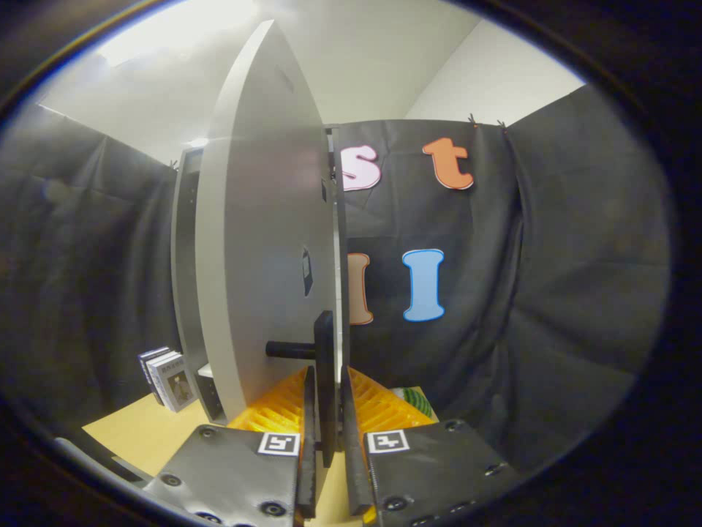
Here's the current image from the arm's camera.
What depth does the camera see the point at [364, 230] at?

84.9cm or so.

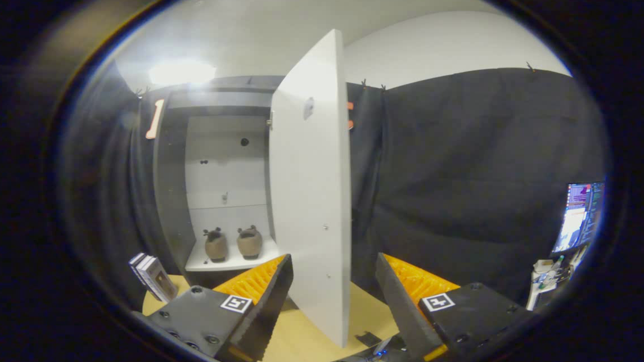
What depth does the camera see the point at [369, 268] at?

115.1cm or so.

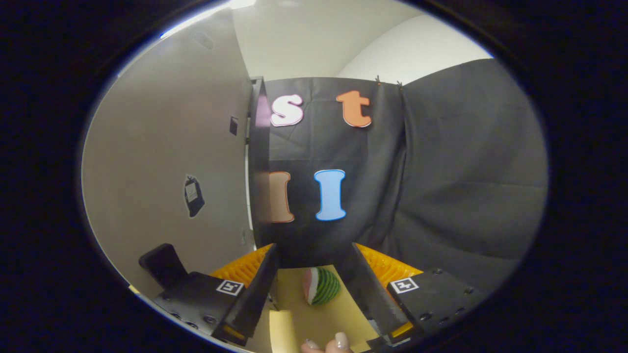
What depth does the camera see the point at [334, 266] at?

84.6cm or so.

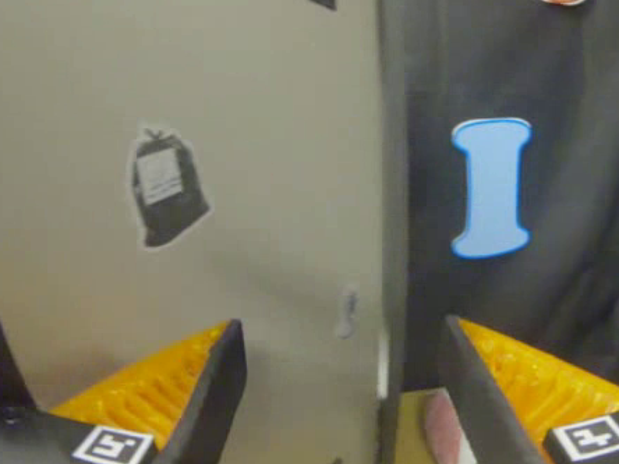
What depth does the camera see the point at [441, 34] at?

69.4cm or so.

